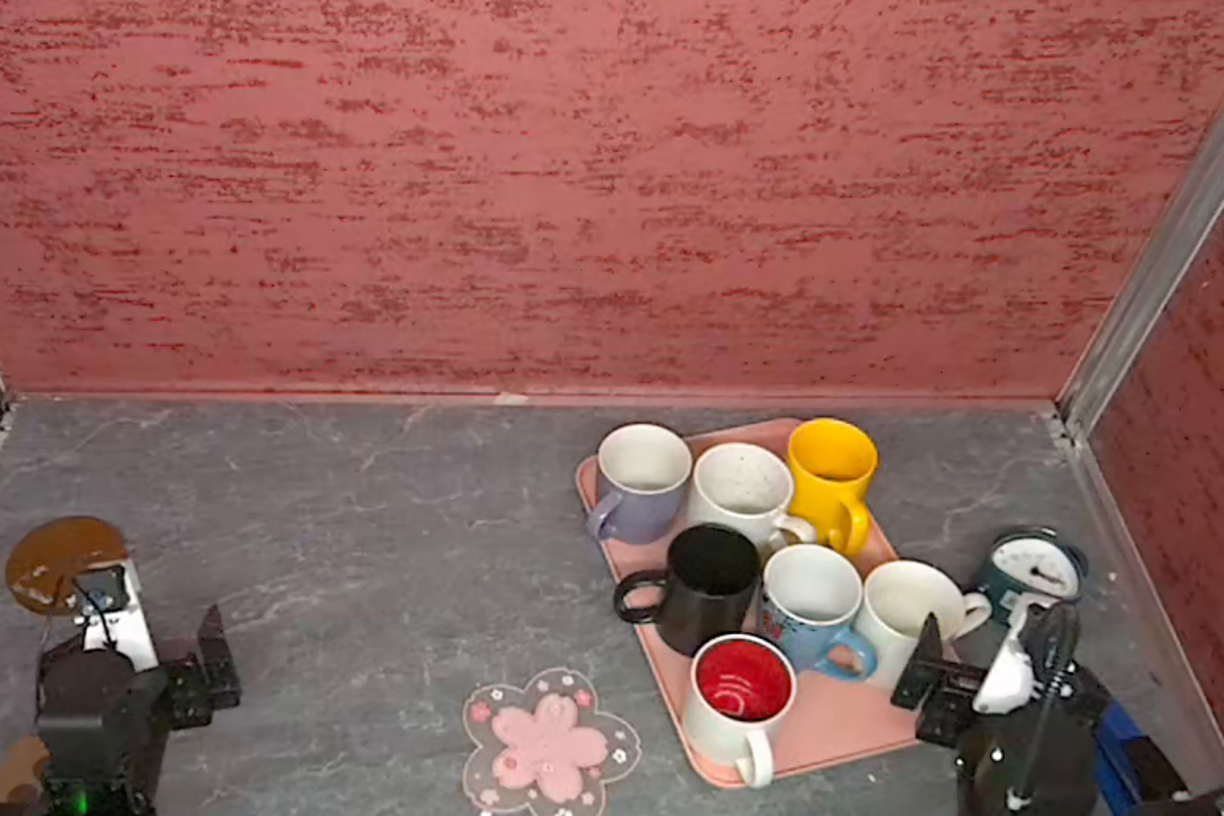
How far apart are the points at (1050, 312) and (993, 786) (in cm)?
63.9
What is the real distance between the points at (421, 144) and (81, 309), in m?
0.416
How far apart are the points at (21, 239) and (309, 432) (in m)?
0.337
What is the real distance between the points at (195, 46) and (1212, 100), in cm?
87.7
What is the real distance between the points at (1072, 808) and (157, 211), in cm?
89.9
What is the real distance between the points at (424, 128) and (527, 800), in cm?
58.6
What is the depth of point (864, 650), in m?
0.953
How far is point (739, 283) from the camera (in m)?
1.139
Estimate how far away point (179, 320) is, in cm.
118.7
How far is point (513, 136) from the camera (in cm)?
100.9
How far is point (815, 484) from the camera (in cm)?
104.8
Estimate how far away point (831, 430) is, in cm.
109.1
